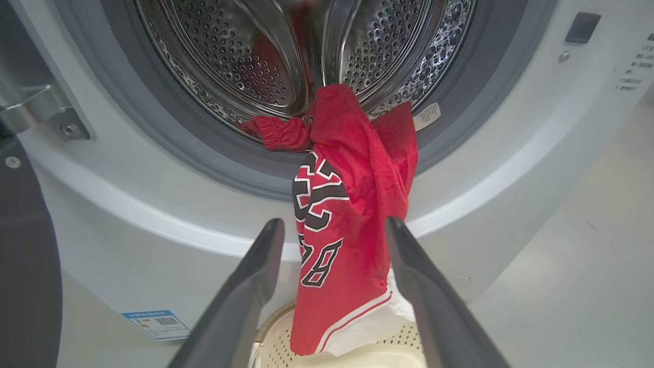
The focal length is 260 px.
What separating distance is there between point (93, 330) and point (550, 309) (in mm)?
869

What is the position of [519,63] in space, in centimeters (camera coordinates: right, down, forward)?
(14.5, -9.1, 19.0)

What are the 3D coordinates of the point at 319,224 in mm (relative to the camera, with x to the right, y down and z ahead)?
(-6, 38, 236)

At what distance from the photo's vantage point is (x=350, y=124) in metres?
0.228

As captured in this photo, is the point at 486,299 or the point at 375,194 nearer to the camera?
the point at 375,194

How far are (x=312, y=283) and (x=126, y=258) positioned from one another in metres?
0.206

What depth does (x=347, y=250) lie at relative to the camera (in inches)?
9.88

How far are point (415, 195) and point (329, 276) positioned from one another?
0.126 meters

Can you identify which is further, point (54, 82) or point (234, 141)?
point (234, 141)

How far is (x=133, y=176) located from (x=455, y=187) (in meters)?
0.310

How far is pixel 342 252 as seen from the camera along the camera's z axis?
0.826 feet

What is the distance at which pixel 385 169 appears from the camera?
0.219 metres

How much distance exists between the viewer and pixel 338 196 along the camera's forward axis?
0.747 ft

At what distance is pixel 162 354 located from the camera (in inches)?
14.40

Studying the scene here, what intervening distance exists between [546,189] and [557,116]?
0.283 ft

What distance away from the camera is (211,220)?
0.859 feet

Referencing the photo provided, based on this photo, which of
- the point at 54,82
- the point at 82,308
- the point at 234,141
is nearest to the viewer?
the point at 54,82

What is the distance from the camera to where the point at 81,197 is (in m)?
0.215

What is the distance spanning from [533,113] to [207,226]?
12.80 inches

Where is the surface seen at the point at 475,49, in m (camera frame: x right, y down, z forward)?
(0.127, -0.115, 0.218)

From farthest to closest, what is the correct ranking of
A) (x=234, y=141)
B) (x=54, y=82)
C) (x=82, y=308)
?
(x=82, y=308), (x=234, y=141), (x=54, y=82)

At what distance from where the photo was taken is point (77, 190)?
0.690 feet
